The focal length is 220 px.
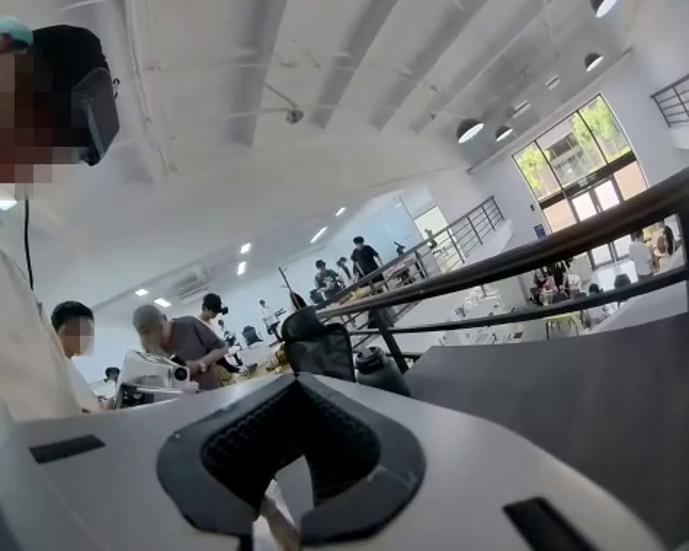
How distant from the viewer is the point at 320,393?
0.089 metres

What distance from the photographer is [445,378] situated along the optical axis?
1.947 ft

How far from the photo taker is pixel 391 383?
52.5cm

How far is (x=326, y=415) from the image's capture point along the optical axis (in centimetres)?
8.4

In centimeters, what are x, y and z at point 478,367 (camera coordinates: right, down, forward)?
(38.1, 25.0, 56.3)

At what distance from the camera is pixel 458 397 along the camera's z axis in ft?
1.629

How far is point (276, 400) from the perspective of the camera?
0.278 ft

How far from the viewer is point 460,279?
2.226 feet

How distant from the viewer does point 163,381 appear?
20.2 centimetres

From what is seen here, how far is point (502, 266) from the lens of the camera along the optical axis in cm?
56.0

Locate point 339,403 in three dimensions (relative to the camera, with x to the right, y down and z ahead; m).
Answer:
(-0.001, 0.052, 0.082)

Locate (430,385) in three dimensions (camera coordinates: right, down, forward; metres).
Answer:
(0.257, 0.314, 0.595)
